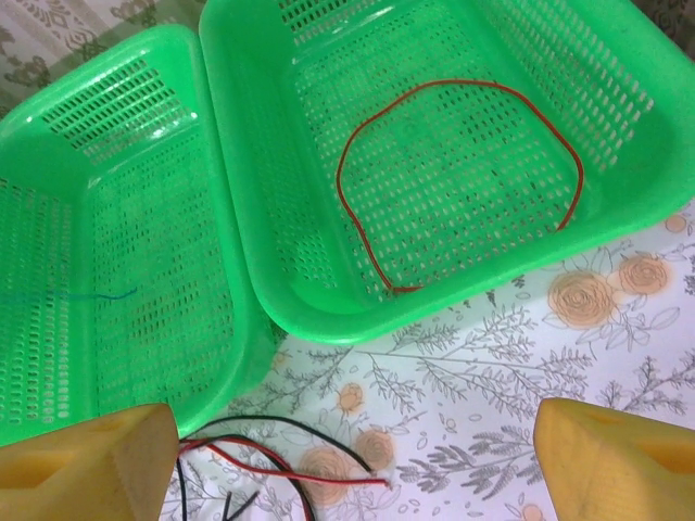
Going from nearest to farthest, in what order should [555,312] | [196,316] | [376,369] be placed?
[555,312]
[376,369]
[196,316]

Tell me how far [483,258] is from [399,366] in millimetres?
100

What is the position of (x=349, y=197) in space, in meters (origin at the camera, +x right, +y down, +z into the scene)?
(-0.001, -0.055, 0.370)

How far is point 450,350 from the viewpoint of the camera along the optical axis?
0.300m

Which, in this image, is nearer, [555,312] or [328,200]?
[555,312]

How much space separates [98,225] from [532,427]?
465 millimetres

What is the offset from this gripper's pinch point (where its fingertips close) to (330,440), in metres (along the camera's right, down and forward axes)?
(-0.016, 0.093, 0.209)

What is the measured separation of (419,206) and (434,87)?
0.120 meters

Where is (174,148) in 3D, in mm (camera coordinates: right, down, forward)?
(-196, -124, 468)

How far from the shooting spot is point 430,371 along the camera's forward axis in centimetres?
29.9

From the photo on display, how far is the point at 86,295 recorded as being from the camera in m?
0.426

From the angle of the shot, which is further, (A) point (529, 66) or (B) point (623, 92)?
(A) point (529, 66)

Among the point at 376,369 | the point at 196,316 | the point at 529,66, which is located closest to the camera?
the point at 376,369

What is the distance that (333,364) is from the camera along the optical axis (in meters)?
0.324

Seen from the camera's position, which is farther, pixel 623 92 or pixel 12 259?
pixel 12 259

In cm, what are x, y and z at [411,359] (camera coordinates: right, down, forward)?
(4.4, 7.2, 30.7)

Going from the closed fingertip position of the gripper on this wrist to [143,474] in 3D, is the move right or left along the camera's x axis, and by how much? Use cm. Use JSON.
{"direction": "left", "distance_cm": 4.1}

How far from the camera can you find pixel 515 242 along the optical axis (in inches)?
12.14

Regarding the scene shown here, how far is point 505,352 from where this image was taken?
0.945 feet

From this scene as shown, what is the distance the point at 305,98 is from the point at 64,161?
27.8cm

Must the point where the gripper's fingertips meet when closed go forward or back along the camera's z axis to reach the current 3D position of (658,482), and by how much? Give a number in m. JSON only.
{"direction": "back", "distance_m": 0.034}

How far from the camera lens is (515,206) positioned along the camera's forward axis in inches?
12.51

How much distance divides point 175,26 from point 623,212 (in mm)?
394

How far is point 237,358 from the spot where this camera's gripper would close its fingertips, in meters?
0.163

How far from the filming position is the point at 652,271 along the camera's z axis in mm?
276

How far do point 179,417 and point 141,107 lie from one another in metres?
0.350

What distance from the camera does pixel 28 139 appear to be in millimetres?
436
